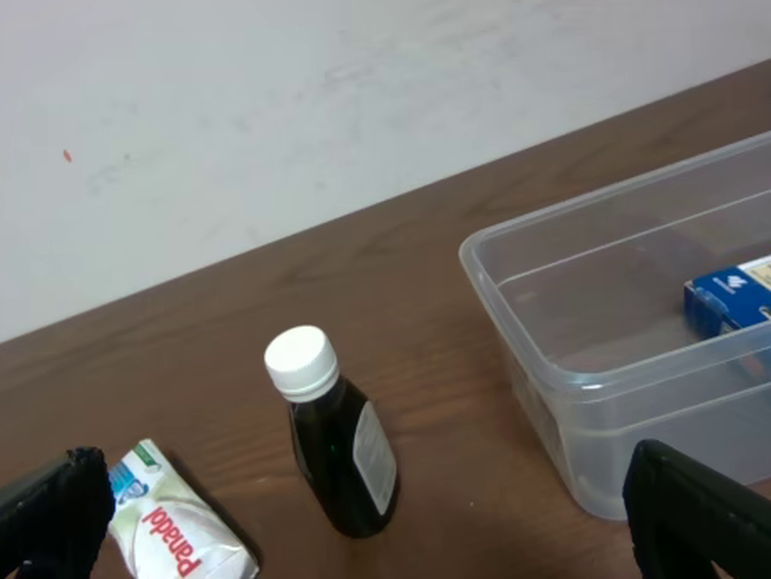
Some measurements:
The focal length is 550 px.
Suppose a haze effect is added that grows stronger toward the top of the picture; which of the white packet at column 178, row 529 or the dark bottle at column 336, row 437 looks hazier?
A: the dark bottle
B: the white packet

A

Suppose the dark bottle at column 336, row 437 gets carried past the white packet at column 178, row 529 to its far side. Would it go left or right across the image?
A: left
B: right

A

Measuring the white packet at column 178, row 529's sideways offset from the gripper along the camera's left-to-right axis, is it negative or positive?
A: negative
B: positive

A

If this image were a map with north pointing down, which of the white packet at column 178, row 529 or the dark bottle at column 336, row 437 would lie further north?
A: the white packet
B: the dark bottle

A

